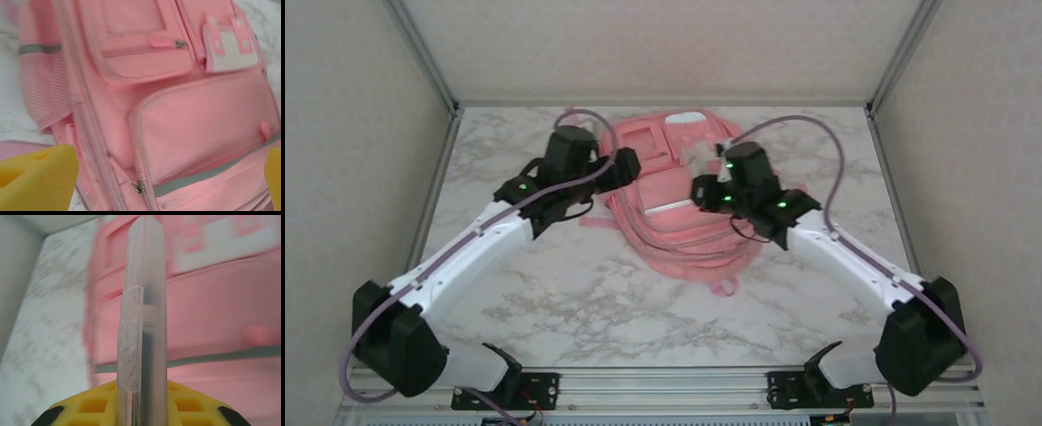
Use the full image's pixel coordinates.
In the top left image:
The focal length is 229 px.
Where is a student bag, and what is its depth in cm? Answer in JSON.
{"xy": [159, 83], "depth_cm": 24.7}
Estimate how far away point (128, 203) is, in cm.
21.1
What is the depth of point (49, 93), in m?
0.230
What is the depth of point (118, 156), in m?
0.212
